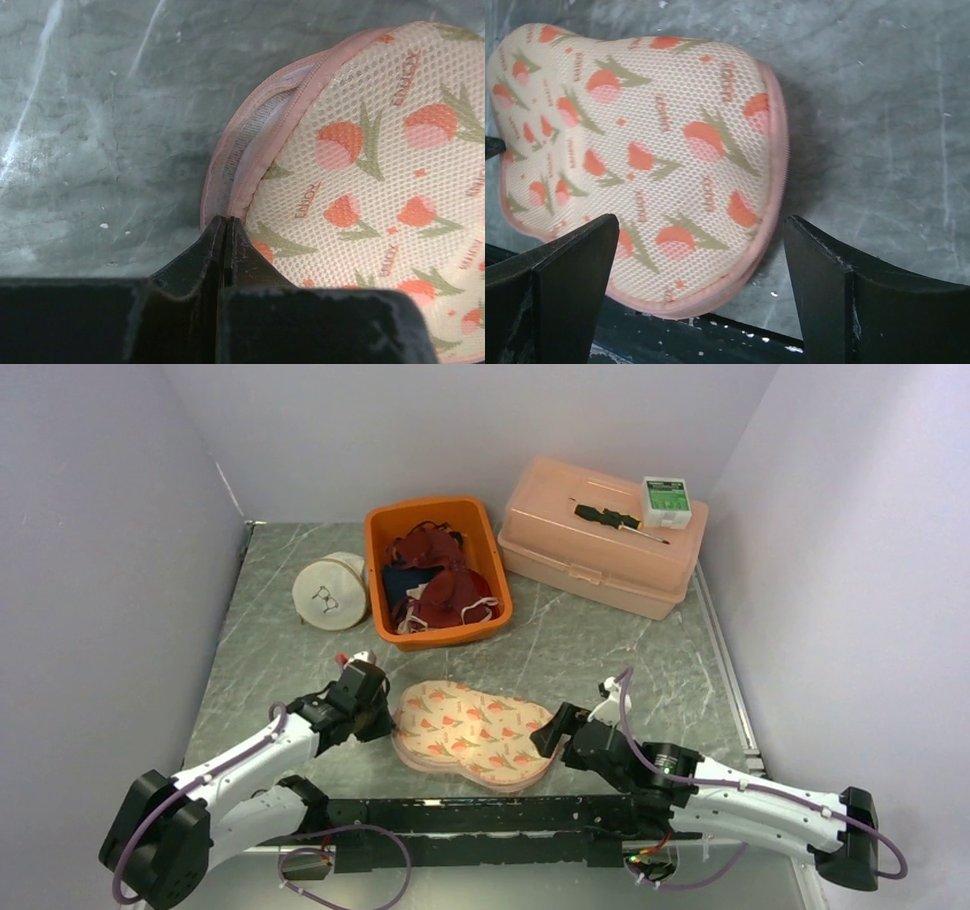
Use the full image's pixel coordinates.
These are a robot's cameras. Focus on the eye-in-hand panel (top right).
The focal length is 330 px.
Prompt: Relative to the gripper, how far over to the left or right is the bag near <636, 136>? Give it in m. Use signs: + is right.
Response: -0.041

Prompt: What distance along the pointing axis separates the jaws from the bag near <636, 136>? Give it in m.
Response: 0.068

